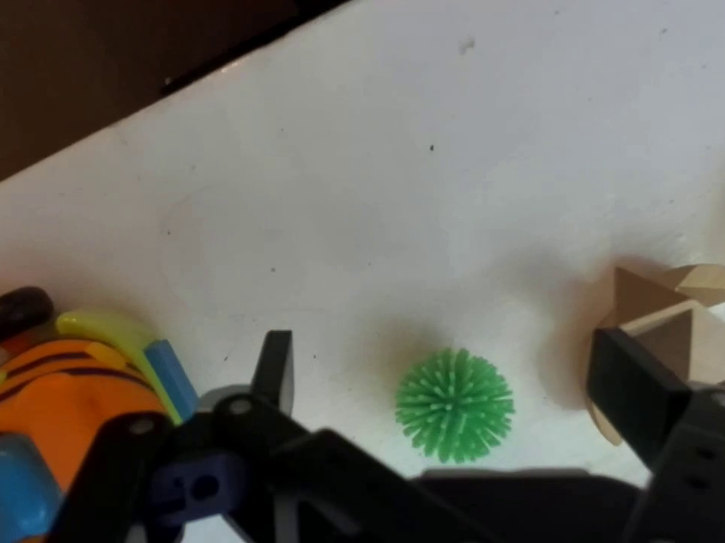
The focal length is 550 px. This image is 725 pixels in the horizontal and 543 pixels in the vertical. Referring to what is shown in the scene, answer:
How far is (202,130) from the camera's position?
0.190 meters

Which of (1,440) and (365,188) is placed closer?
(1,440)

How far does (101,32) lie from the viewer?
97.7 cm

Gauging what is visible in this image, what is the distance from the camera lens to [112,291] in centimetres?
19.1

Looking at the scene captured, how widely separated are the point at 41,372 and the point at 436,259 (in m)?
0.131

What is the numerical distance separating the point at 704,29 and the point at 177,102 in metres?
0.191

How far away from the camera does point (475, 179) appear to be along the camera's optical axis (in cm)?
20.2

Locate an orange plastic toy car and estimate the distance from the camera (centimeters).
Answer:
(41, 400), 13.2 centimeters

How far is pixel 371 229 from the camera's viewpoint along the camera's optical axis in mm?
200

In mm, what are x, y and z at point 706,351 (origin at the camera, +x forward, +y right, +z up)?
(172, 104, -24)

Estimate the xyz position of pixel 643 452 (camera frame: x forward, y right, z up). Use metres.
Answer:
(0.137, 0.068, -0.044)

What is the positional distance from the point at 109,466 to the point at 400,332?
0.126 meters

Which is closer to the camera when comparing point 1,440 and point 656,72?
point 1,440

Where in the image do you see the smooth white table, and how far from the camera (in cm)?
[345,150], 19.6 cm

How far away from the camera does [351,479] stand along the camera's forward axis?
0.281 feet

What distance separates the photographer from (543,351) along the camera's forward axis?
0.211 metres

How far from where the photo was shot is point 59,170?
0.610 feet

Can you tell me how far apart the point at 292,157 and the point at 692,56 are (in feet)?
0.492

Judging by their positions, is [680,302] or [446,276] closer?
[680,302]
